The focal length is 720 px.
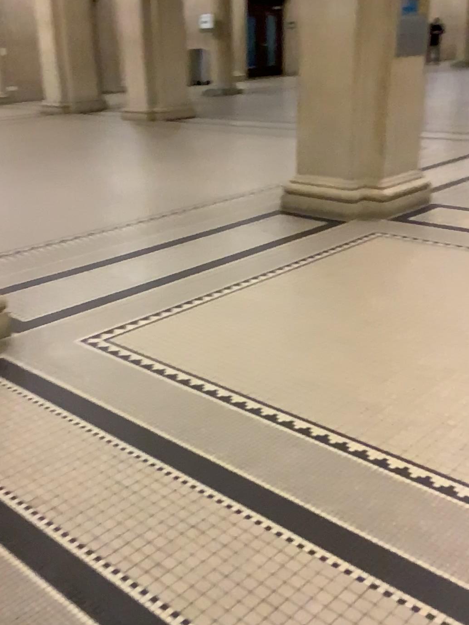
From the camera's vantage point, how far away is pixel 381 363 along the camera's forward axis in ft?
10.4

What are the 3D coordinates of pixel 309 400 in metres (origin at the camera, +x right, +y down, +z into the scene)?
(0.30, 0.35, 2.86)

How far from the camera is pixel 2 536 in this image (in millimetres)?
2086

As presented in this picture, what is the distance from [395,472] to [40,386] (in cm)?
151

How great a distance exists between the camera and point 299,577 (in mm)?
1914

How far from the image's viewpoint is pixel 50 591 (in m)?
1.87

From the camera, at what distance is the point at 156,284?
13.9 feet

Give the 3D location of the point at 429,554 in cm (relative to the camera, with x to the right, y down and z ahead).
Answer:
(54, 67, 199)

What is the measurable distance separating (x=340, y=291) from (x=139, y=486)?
208 cm

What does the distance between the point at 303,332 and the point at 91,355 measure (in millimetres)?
1023

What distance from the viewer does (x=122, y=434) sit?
2641 millimetres

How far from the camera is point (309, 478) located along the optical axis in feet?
7.72

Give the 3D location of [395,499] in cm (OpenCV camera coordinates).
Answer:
(50, 58, 223)

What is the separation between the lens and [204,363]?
3.21 m

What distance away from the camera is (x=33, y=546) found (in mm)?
2041
